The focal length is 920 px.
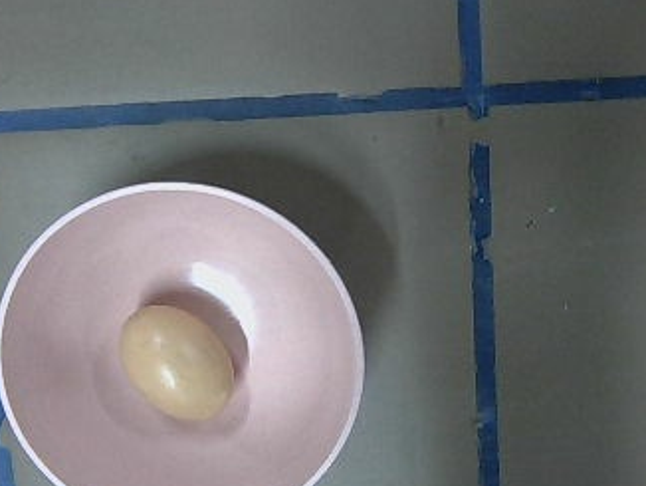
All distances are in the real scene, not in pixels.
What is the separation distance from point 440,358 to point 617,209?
0.109 metres

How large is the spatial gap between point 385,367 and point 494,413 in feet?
0.192

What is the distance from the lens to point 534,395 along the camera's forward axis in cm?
44.4

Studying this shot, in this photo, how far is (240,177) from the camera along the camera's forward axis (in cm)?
43.3

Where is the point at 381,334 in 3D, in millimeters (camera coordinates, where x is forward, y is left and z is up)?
(443, -28, -44)

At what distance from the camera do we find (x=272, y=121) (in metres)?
0.428

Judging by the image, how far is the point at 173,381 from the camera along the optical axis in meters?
0.409

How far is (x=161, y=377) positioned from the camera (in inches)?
16.15

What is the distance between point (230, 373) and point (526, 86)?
188mm

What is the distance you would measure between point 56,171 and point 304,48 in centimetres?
12.9

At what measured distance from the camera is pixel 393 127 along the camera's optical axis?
1.397ft

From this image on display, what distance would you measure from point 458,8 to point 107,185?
0.595 ft

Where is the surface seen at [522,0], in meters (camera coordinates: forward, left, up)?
(0.414, -0.090, 0.109)

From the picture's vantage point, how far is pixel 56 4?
42.3cm

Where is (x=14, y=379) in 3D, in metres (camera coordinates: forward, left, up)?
(0.387, 0.128, -0.057)

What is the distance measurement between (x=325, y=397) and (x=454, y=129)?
136mm

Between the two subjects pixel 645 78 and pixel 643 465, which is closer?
pixel 645 78

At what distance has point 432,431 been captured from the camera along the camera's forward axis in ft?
1.476

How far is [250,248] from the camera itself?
0.419 meters

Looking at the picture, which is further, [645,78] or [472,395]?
[472,395]
